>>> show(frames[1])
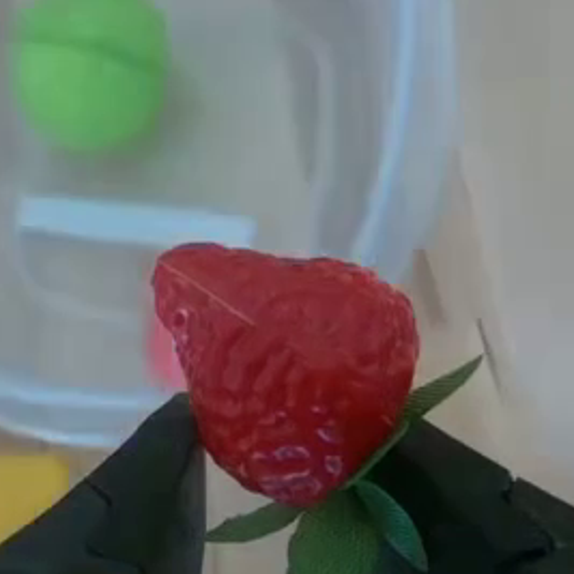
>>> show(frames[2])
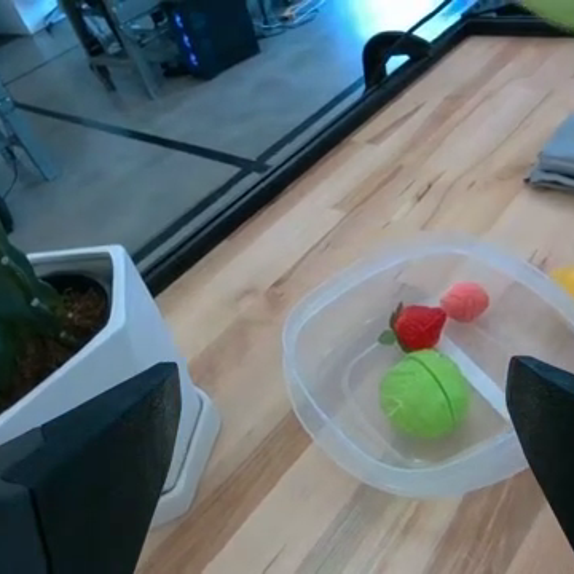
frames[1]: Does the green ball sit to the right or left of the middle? left
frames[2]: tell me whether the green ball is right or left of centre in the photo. right
